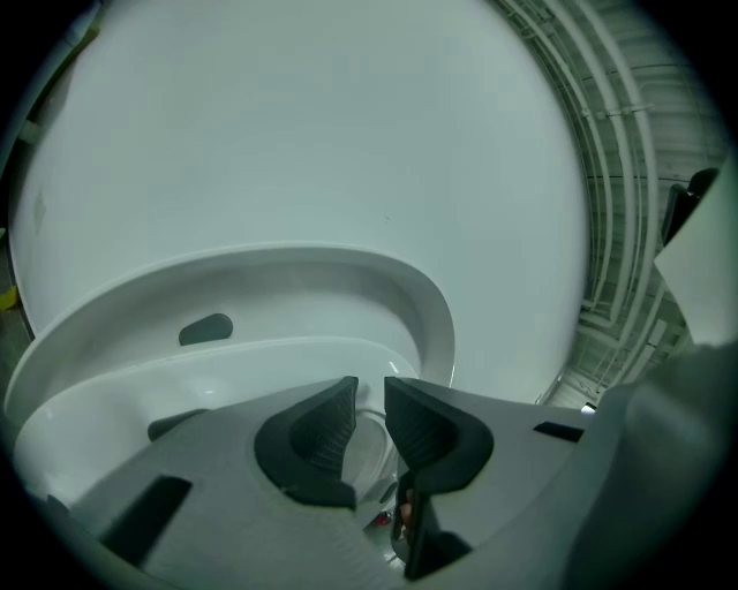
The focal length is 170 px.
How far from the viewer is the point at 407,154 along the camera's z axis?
191 millimetres

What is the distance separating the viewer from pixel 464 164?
240 mm

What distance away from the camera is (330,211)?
0.152 meters

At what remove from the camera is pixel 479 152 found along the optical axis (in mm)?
256

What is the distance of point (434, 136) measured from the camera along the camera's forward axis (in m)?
0.211

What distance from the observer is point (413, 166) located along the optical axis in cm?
19.5

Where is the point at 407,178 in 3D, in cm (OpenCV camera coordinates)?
(4.7, -14.2, 19.1)

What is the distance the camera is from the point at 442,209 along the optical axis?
22.0cm

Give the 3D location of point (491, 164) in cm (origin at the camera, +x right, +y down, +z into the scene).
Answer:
(25.8, -27.0, 27.3)

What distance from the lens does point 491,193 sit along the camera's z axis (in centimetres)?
27.1

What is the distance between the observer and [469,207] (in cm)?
24.6

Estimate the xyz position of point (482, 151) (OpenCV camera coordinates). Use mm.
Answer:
(230, -287, 260)
